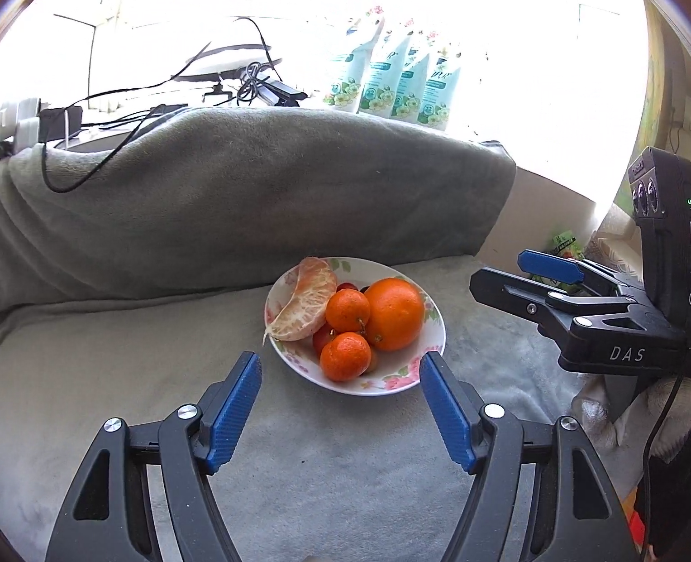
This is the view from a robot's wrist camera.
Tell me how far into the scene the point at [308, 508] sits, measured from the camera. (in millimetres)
144 millimetres

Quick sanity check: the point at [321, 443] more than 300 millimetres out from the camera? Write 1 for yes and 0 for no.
0

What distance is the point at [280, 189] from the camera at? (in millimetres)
242 millimetres

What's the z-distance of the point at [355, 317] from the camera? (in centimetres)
21.7 centimetres

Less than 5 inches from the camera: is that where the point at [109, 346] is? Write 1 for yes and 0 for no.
0

